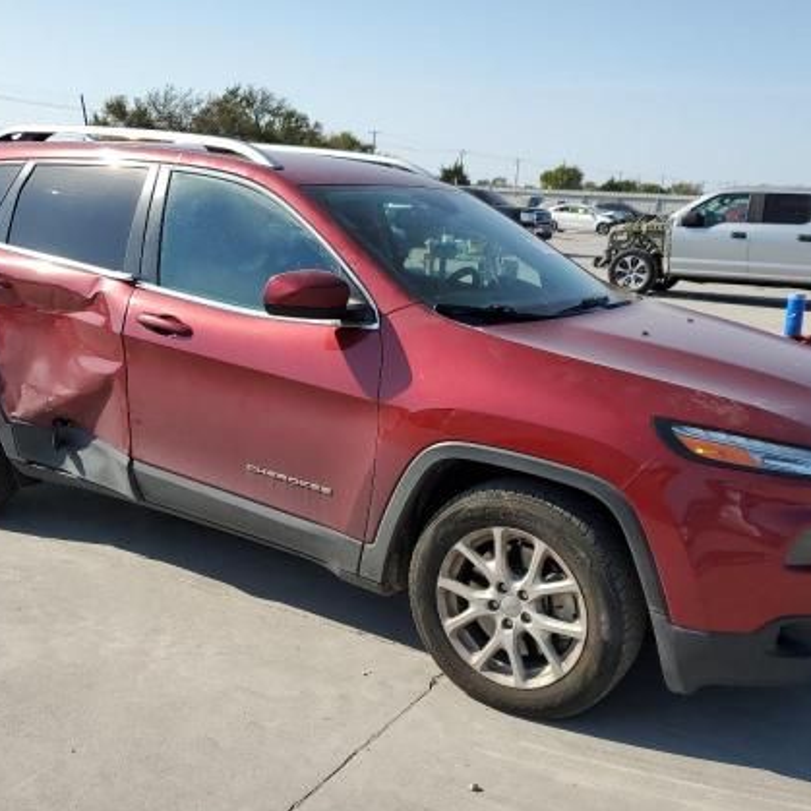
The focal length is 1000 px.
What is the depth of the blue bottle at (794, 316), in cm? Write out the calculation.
Edges: (798, 293), (791, 338)
Physical size ≈ 27.7 cm
Size in pixels = √((798 - 791)² + (338 - 293)²) = 46 px
Depth = focal length × physical size / size in pixels = 1000 × 27.7 / 46 = 602.2 cm
